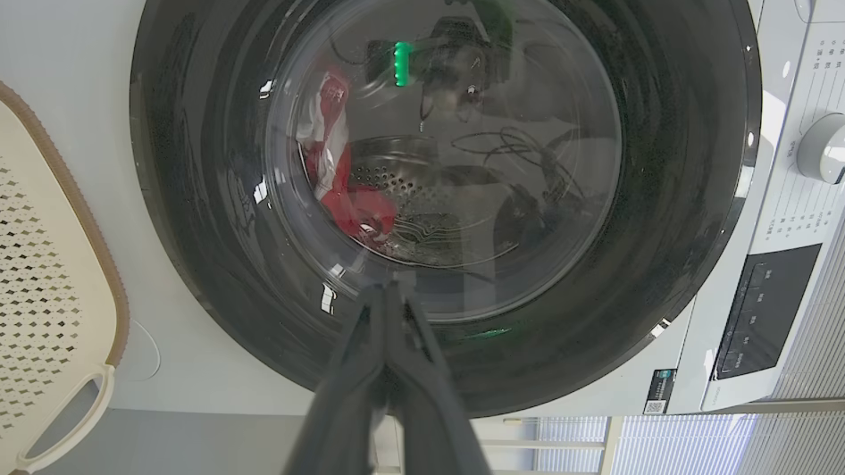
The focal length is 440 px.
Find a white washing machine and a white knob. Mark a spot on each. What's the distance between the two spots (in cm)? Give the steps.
White washing machine: at (520, 107), depth ≈ 36.6 cm
White knob: at (838, 143), depth ≈ 33.7 cm
Difference in the image plane ≈ 25.7 cm
Depth difference = 36.6 − 33.7 = 2.9 cm
Total distance = √(difference in the image plane² + depth difference²) = √(25.7² + 2.9²) = 25.9 cm
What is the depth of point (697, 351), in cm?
43.4
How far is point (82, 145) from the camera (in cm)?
37.5
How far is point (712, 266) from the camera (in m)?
0.324
